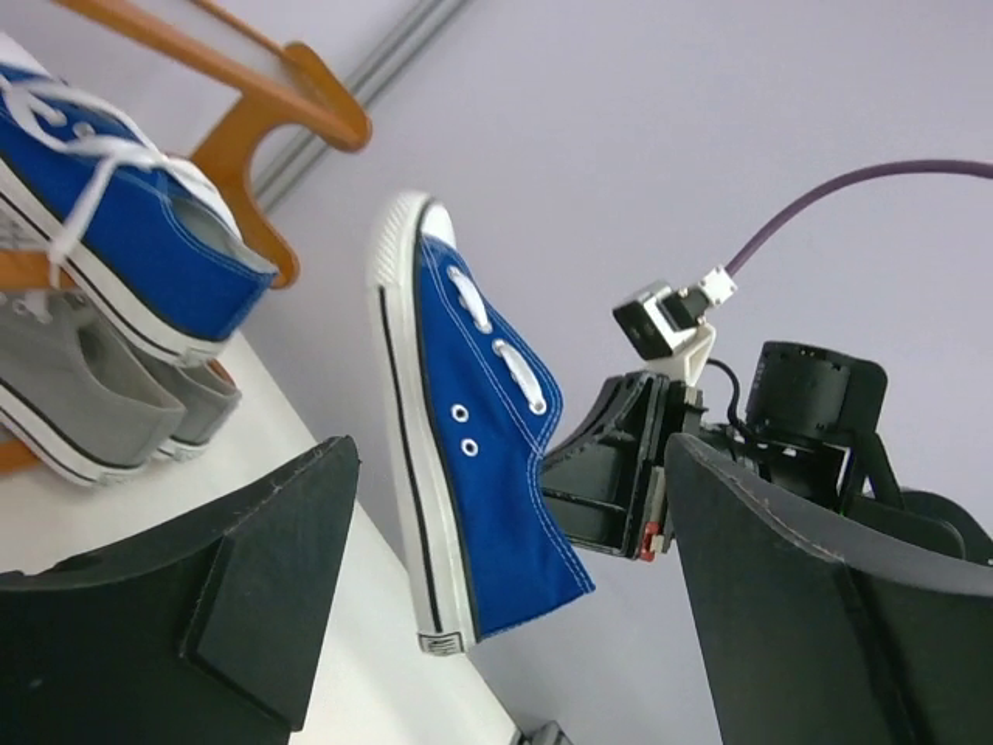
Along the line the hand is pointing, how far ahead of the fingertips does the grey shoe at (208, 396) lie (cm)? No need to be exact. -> 20
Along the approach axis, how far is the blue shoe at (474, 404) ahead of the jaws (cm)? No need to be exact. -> 7
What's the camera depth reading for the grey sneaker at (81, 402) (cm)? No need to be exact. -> 39
